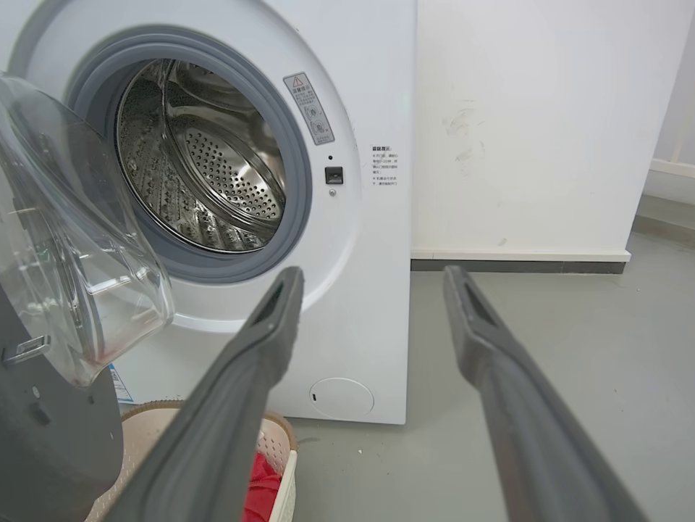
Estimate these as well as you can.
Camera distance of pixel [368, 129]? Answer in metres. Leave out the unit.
0.401
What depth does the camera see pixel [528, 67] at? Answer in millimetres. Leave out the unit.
843
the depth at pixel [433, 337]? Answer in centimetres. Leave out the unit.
88.3
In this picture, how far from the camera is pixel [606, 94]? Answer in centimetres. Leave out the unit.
84.4
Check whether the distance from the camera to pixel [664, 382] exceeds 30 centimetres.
Yes.
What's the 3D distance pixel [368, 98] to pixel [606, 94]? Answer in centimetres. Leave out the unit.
81.1
